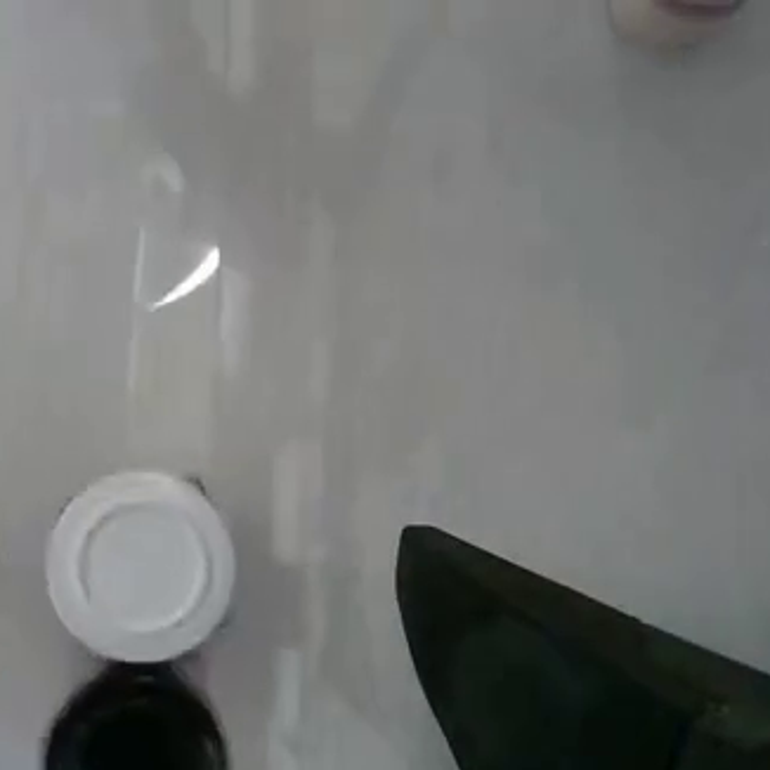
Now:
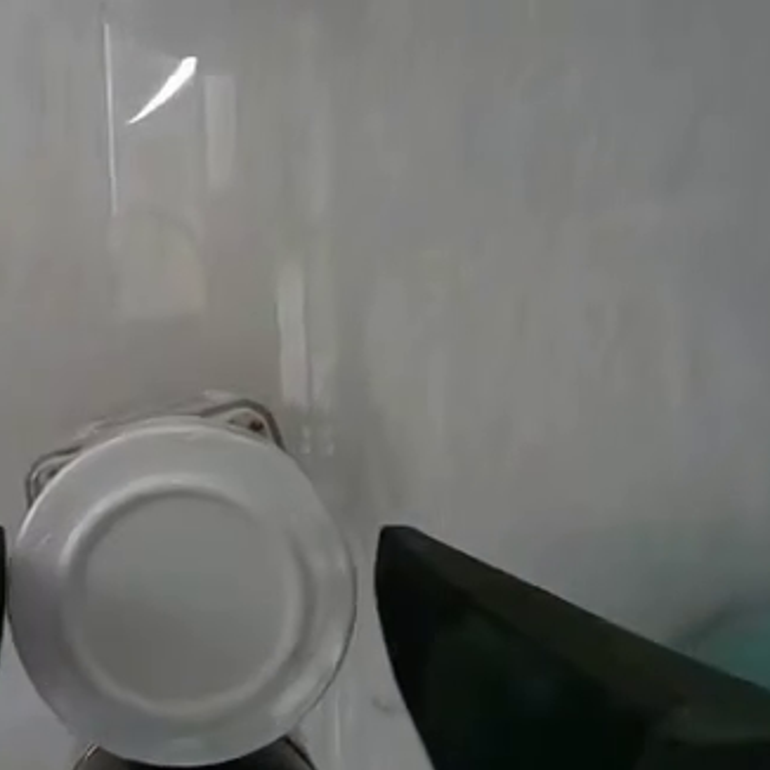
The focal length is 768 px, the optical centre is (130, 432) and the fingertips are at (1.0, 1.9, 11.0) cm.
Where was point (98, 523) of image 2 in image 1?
[96, 524]
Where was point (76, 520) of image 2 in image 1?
[83, 520]
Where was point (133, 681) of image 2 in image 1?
[112, 606]
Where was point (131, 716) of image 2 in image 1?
[110, 625]
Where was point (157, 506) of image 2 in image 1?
[126, 516]
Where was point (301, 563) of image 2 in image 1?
[206, 550]
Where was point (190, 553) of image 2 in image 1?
[144, 542]
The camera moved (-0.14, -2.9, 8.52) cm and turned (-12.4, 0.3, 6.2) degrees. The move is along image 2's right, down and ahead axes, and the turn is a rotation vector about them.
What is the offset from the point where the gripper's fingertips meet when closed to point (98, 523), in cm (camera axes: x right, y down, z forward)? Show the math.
Same point in image 1: (96, 524)
Lens distortion: small
Corrected for the turn = (96, 524) rotated by (12.4, -0.3, -6.2) degrees = (93, 361)
Parallax in y = 361 - 523 = -162 px
Pixels from centre = 361 - 432 = -71 px
Depth = (focal length * move down - pixels from centre * move ahead) / parallax = (768 * (-2.9) - (-71) * 8.52) / (-162) = (-2227.2 - (-604.92)) / (-162) = -1622.28 / (-162) = 10.0 cm
Right of the camera = (x - centre x) * depth / focal length = (98 - 130) * 10.0 / 768 = -0.4 cm
Down from the camera = (y - centre y) * depth / focal length = (523 - 432) * 10.0 / 768 = 1.2 cm
From the fingertips = (right, down, depth) - fingertips = (-0.4, 1.2, 10.0) - (1.0, 1.9, 11.0) = (-1.4, -0.7, -1.0) cm
Between the fingers? maybe
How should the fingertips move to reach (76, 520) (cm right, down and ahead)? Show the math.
Same point in image 1: (83, 520)
Lens distortion: small
Corrected for the turn = (83, 520) rotated by (12.4, -0.3, -6.2) degrees = (80, 358)
Parallax in y = 358 - 520 = -162 px
Pixels from centre = 358 - 432 = -74 px
Depth = (focal length * move down - pixels from centre * move ahead) / parallax = (768 * (-2.9) - (-74) * 8.52) / (-162) = (-2227.2 - (-630.48)) / (-162) = -1596.72 / (-162) = 9.9 cm
Right of the camera = (x - centre x) * depth / focal length = (76 - 130) * 9.9 / 768 = -0.7 cm
Down from the camera = (y - centre y) * depth / focal length = (520 - 432) * 9.9 / 768 = 1.1 cm
From the fingertips = (right, down, depth) - fingertips = (-0.7, 1.1, 9.9) - (1.0, 1.9, 11.0) = (-1.7, -0.8, -1.1) cm
Between the fingers? maybe
